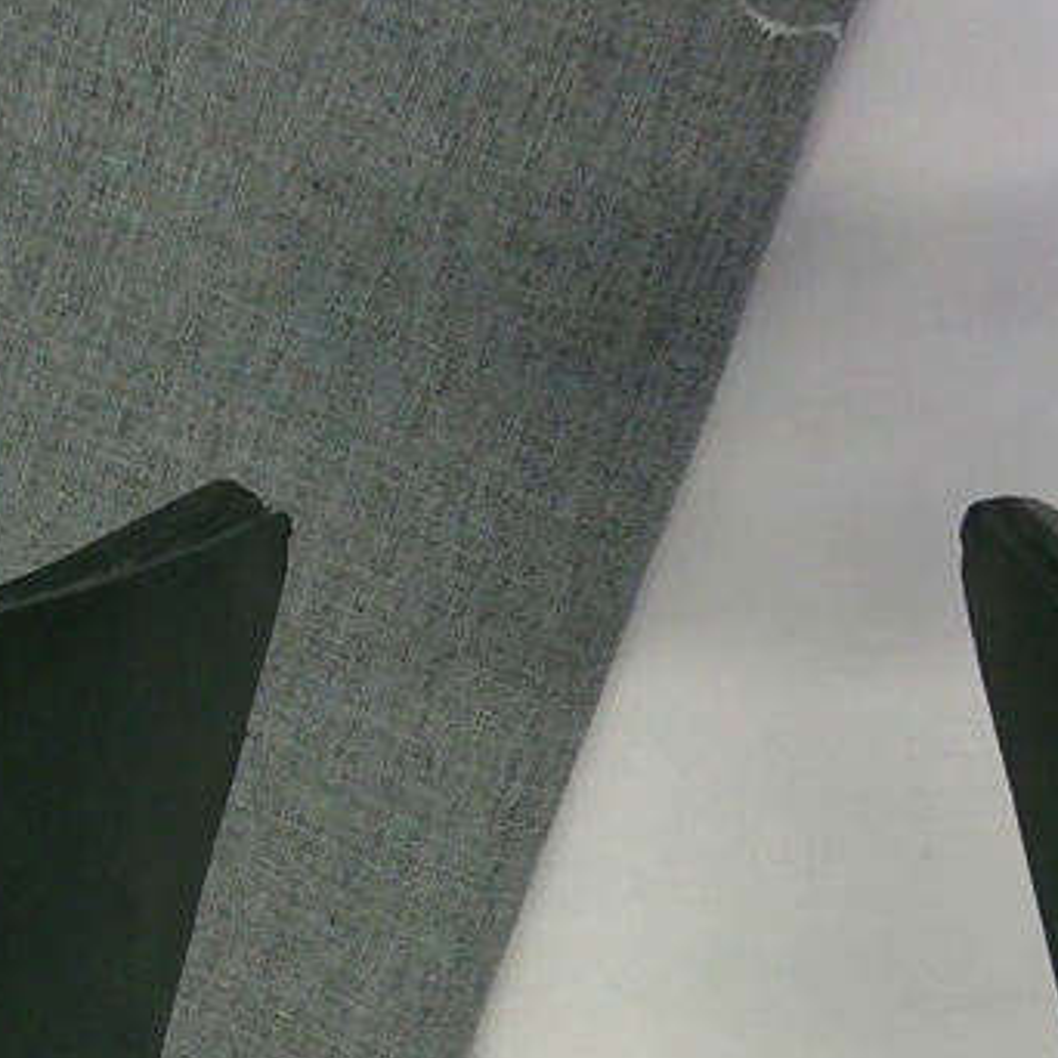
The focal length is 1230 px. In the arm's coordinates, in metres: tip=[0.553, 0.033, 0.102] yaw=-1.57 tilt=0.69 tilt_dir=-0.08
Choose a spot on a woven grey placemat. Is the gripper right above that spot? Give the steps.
Woven grey placemat: at (174, 94)
Spot straight below the gripper: (602, 385)
Error right in the picture: about -0.076 m
Error up in the picture: about 0.053 m
Picture right, in the arm's axes = (cos(yaw), sin(yaw)) = (cos(-1.57), sin(-1.57)) = (0.001, -1.000)
Picture up, in the arm's axes = (-sin(yaw), cos(yaw)) = (1.000, 0.001)
Move = error right * picture right + error up * picture up = -0.076 * (0.001, -1.000) + 0.053 * (1.000, 0.001) = (0.053, 0.076) m
New position = tip + move = (0.553, 0.033) + (0.053, 0.076) = (0.606, 0.109) m
Distance to move = sqrt(0.053^2 + 0.076^2) = 0.093 m
Lined up (within 0.02 m)? 0.093 >= 0.02, so no
